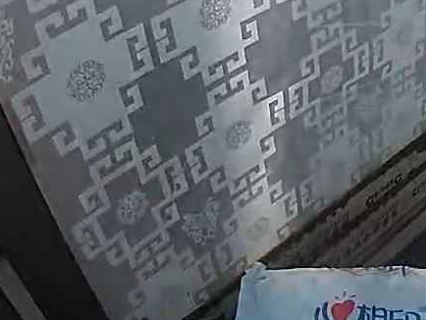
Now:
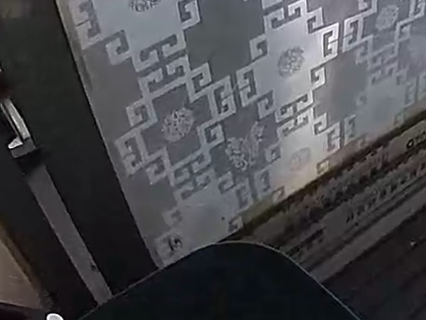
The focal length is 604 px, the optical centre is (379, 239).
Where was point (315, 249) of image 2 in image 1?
hidden
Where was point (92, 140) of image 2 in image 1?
[49, 231]
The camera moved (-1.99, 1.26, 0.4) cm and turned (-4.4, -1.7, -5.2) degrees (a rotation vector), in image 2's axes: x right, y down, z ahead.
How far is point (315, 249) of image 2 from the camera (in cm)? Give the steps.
In image 1: hidden, so can't triangulate
Estimated depth ≈ 66.9 cm
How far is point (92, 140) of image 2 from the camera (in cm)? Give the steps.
In image 1: (49, 231)
Lens distortion: too large to triangulate
Estimated depth ≈ 38.1 cm
